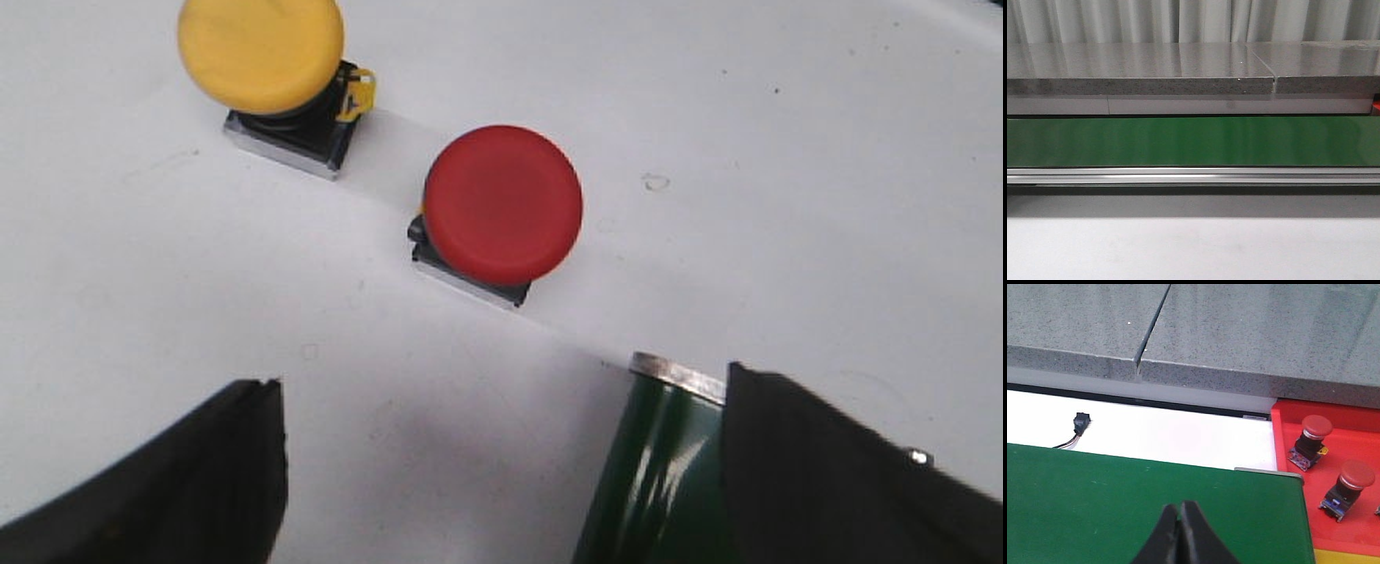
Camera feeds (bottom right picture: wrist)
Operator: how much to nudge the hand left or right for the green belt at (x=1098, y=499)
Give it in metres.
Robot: 0.09 m to the left
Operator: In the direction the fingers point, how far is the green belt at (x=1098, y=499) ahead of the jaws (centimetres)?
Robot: roughly 21 cm
